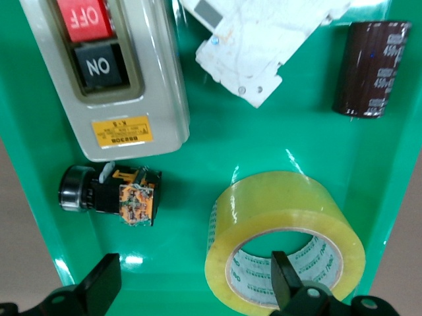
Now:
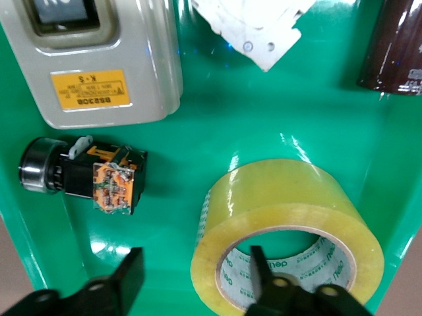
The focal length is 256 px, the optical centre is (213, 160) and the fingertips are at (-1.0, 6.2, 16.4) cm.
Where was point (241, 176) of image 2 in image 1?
[242, 187]
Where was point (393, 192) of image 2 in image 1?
[370, 194]
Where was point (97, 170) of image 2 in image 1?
[123, 191]
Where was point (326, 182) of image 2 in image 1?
[314, 189]
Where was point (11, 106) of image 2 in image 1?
[49, 142]
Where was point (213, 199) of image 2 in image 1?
[220, 208]
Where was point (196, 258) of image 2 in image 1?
[209, 259]
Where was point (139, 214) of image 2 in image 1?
[156, 225]
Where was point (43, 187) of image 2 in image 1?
[78, 207]
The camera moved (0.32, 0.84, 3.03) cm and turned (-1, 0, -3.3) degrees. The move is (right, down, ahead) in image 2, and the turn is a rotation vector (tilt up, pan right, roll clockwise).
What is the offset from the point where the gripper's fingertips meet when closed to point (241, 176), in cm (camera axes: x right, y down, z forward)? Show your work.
Same point in image 1: (242, 187)
Lens distortion: small
Corrected for the turn = (242, 187) rotated by (1, 0, 3.3) degrees = (240, 184)
Shift in y = 184 - 176 = 8 px, too small to triangulate
Depth ≈ 16.2 cm
Right of the camera = (x - centre x) · depth / focal length = (241 - 213) · 16.2 / 256 = 1.8 cm
Down from the camera = (y - centre y) · depth / focal length = (176 - 160) · 16.2 / 256 = 1.0 cm
Offset = (right, down, depth) - fingertips = (1.8, 1.0, 16.2) - (-1.0, 6.2, 16.4) = (2.8, -5.2, -0.2) cm
Would closing now pinch that exact spot? no
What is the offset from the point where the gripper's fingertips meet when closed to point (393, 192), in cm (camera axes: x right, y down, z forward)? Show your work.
Same point in image 1: (370, 194)
Lens distortion: small
Corrected for the turn = (370, 194) rotated by (1, 0, 3.3) degrees = (368, 198)
Shift in x = 368 - 393 = -25 px
Pixels from centre = 368 - 213 = 155 px
Depth = (focal length · move right - pixels from centre · move ahead) / shift = (256 · 0.32 - 155 · 3.03) / (-25) = (81.92 - 469.65) / (-25) = -387.73 / (-25) = 15.5 cm
Right of the camera ≈ 11.1 cm
Down from the camera ≈ 1.9 cm
Offset = (right, down, depth) - fingertips = (11.1, 1.9, 15.5) - (-1.0, 6.2, 16.4) = (12.1, -4.3, -0.9) cm
Would closing now pinch that exact spot? no
